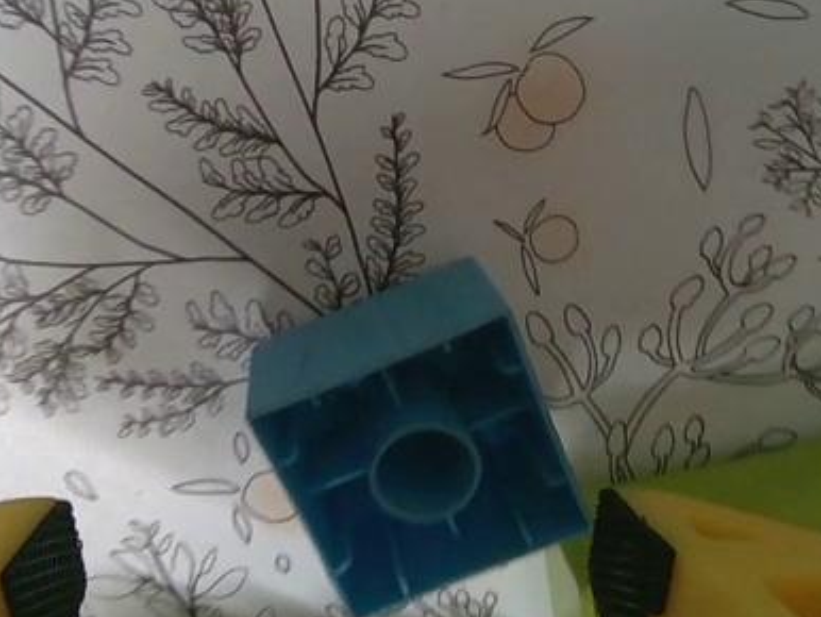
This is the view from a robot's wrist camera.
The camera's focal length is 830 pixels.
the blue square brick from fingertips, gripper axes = Right 0.7 cm; up 1.0 cm; forward 0.9 cm.
